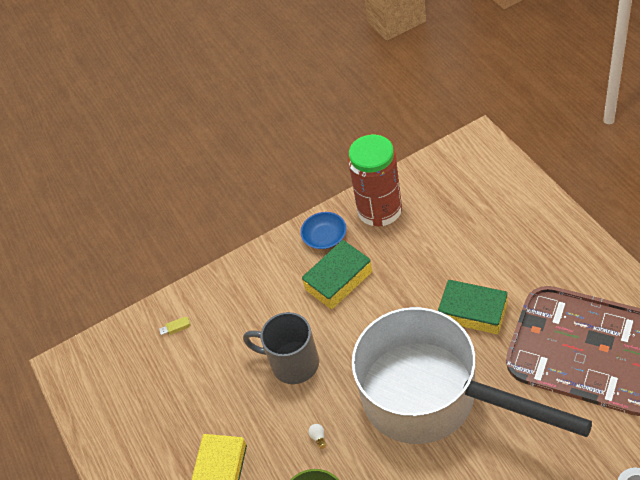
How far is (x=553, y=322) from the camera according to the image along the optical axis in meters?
1.401

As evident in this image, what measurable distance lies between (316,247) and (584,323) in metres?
0.438

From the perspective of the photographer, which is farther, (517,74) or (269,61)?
(269,61)

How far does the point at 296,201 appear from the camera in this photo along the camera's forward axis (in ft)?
8.113

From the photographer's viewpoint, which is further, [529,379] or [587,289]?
[587,289]

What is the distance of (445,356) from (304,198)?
3.748 feet

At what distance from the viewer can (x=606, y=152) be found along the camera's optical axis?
2420 mm

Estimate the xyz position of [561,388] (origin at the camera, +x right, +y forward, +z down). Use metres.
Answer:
(0.342, 1.327, 0.210)

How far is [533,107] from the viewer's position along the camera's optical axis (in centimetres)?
255.2

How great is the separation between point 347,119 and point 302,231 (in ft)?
3.682

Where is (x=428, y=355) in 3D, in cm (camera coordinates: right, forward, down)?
(16.2, 139.7, 17.2)

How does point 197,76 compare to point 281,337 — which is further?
point 197,76

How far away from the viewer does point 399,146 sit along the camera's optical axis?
2.537 meters

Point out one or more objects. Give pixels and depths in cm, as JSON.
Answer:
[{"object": "sponge", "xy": [337, 274], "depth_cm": 147.2}, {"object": "plug", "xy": [175, 326], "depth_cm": 148.8}]

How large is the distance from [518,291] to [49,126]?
1793 mm

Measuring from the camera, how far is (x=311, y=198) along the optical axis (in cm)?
247.2

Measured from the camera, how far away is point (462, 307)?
4.616ft

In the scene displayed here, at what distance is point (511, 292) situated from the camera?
144.7 centimetres
